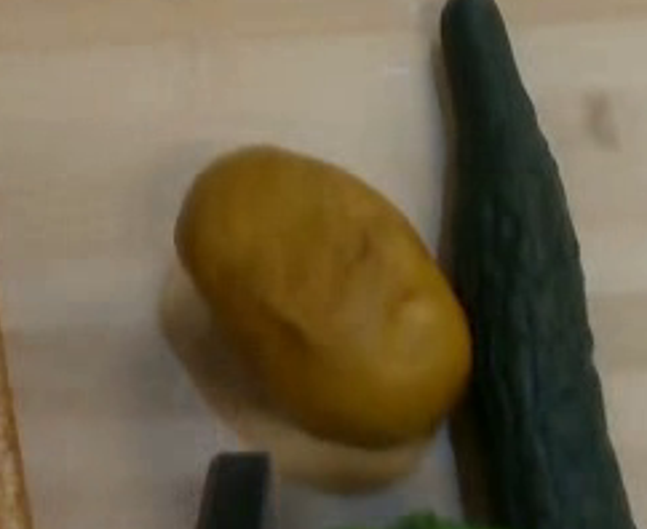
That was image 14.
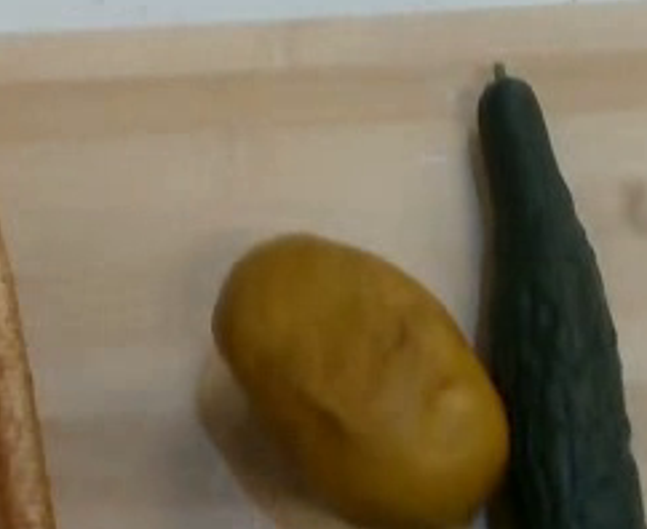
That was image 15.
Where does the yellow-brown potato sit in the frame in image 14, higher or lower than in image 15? higher
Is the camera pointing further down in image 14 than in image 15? yes
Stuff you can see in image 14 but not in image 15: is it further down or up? down
